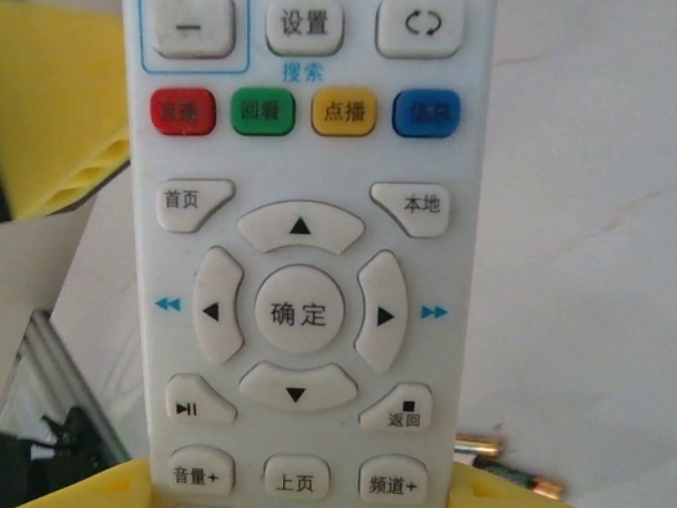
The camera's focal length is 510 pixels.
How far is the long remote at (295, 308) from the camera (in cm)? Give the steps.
Real span ≈ 4.6 cm
Opposite edges: (140, 308), (466, 308)
Span in the image = 466 - 140 = 326 px
Distance from the camera = focal length * real span / span in the image = 510 * 4.6 / 326 = 7.2 cm
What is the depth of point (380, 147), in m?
0.065
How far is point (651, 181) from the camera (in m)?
0.232
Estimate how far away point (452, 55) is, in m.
0.063
